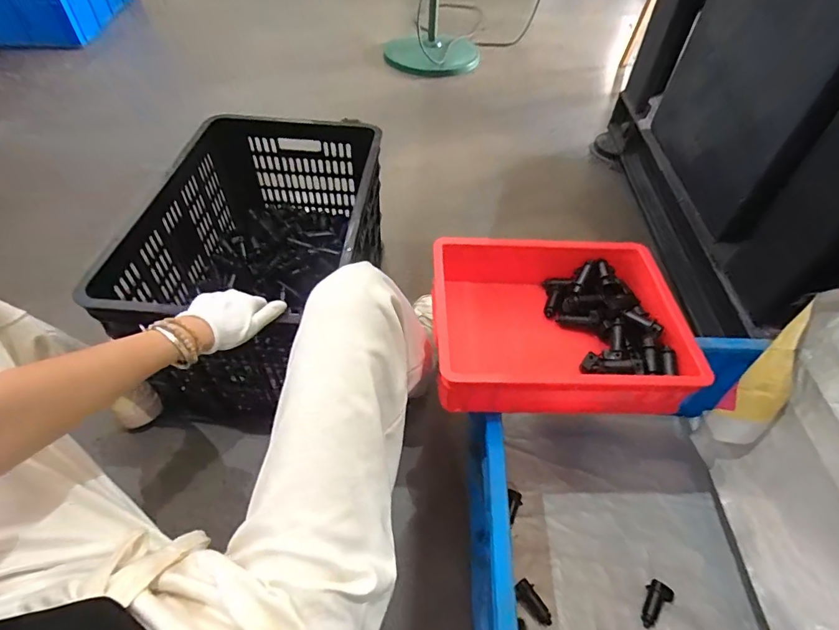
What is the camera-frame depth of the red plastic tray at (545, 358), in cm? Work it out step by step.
Edge pixels: (433, 328), (691, 328)
Actual size parallel to the image plane: about 38.0 cm
Size in the image = 691 - 433 = 258 px
Focal length: about 450 px
Depth = focal length * actual size / size in the image = 450 * 38.0 / 258 = 66.3 cm
